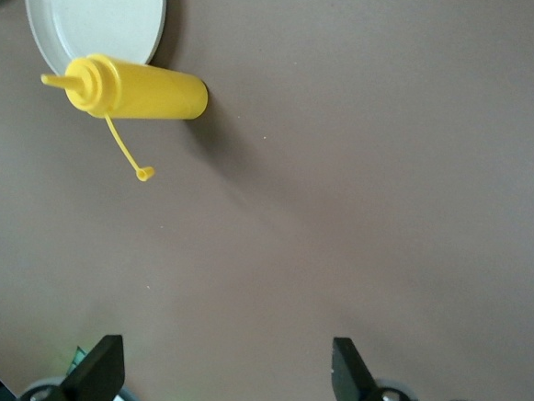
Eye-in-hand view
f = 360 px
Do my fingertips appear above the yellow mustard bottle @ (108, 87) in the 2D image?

No

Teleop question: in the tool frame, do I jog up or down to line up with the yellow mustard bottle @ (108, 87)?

Up

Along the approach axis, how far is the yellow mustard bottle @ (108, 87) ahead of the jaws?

118 millimeters

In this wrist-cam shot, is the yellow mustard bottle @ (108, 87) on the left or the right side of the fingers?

Left

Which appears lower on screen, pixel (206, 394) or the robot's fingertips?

Pixel (206, 394)

